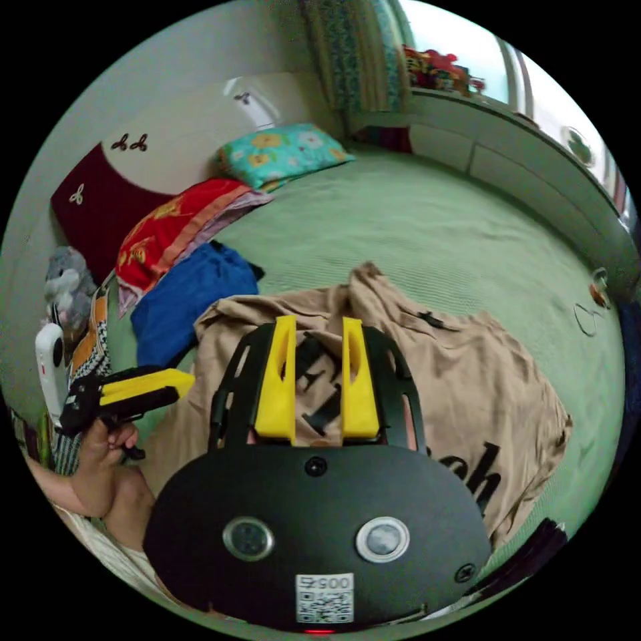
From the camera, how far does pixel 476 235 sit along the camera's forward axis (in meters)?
0.314

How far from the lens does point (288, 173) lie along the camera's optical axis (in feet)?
1.697

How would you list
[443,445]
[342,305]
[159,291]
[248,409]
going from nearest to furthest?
[248,409] < [443,445] < [342,305] < [159,291]

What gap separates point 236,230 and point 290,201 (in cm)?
17.3

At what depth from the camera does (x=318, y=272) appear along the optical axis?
289 mm

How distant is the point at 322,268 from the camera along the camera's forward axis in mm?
293

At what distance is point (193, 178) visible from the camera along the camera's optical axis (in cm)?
49.6

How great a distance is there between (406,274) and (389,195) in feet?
1.022

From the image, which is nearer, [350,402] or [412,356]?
[350,402]

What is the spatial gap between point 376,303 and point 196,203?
56.2 centimetres

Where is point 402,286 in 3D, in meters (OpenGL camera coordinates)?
(0.120, 0.054, -0.255)

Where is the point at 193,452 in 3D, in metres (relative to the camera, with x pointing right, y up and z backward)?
(-0.173, -0.175, -0.179)

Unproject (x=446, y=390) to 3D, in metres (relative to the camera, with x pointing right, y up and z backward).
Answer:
(0.140, -0.075, -0.172)

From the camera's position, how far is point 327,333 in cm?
20.5

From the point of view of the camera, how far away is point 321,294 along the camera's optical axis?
250 mm

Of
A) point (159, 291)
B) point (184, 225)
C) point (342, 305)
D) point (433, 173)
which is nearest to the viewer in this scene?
point (342, 305)

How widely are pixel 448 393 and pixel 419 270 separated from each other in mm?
189

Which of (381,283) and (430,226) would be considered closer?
(381,283)

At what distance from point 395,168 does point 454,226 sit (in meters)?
0.440

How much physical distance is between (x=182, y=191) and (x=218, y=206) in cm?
31.2

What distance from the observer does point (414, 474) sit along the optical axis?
0.131 feet

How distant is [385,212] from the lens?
0.368 meters

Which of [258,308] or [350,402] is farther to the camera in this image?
[258,308]
